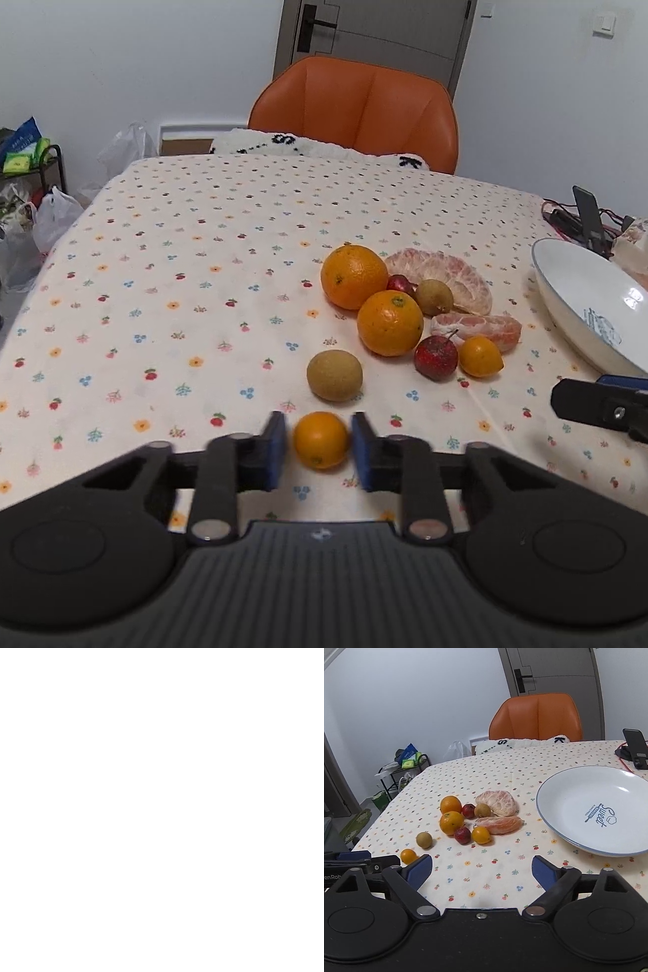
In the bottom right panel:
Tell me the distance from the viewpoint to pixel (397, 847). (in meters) 0.303 meters
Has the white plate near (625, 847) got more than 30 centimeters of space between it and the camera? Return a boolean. false
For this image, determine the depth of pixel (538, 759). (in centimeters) 46.5 centimeters
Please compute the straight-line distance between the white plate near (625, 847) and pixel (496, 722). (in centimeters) 86.1 centimeters
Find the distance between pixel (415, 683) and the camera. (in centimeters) 146.4 centimeters
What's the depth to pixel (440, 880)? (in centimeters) 22.5 centimeters
